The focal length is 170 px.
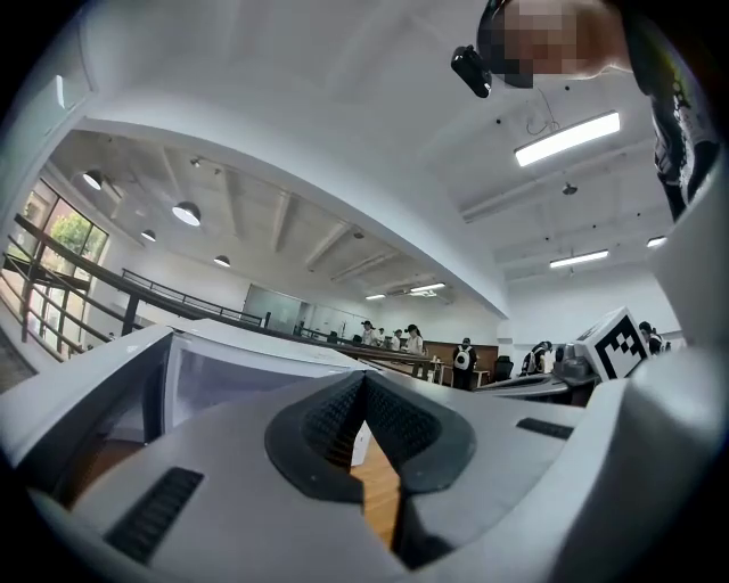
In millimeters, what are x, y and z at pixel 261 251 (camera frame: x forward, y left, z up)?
(4649, 3047, 1155)

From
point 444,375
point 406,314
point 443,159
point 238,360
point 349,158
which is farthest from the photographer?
point 406,314

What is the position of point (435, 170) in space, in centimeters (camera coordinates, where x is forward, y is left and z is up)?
(212.2, -105.9, 175.6)

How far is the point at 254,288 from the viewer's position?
4511mm

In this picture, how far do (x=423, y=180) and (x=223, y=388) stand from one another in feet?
9.24

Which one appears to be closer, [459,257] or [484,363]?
[459,257]

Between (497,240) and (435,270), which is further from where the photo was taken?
(497,240)

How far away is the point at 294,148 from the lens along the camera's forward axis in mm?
1173

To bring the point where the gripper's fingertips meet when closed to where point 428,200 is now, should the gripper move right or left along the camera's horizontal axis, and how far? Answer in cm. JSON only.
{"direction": "right", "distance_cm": 89.2}

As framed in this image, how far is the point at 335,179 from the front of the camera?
1353 millimetres

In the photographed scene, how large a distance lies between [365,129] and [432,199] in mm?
1299

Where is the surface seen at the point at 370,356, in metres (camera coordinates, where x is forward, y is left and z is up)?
(1.329, -0.058, -0.542)

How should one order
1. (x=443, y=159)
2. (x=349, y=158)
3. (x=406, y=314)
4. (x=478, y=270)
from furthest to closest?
(x=406, y=314)
(x=478, y=270)
(x=443, y=159)
(x=349, y=158)

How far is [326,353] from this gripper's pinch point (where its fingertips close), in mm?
371

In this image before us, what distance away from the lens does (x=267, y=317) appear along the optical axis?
452.3 cm

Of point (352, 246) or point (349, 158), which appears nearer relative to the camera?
point (349, 158)

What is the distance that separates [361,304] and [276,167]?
15.055 feet

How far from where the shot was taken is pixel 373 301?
18.057ft

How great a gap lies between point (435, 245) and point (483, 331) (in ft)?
11.35

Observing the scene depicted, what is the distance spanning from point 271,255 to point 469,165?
17.145 ft

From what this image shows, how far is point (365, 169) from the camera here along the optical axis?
1584 mm

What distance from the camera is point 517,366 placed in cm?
307.4

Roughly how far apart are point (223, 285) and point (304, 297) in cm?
237.6

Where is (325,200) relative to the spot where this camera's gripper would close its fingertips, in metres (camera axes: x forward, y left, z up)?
(1.261, 0.337, 0.820)

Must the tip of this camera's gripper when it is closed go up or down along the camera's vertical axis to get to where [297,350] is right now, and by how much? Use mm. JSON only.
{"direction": "down", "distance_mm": 93}

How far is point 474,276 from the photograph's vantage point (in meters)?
2.57

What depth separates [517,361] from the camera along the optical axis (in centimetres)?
310.6
